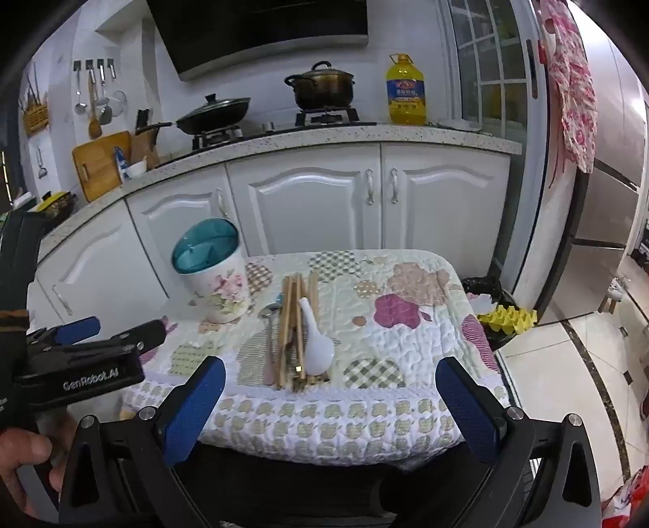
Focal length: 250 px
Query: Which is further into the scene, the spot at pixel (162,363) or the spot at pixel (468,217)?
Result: The spot at pixel (468,217)
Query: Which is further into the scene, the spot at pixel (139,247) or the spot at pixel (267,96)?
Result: The spot at pixel (267,96)
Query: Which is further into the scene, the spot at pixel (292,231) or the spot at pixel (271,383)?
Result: The spot at pixel (292,231)
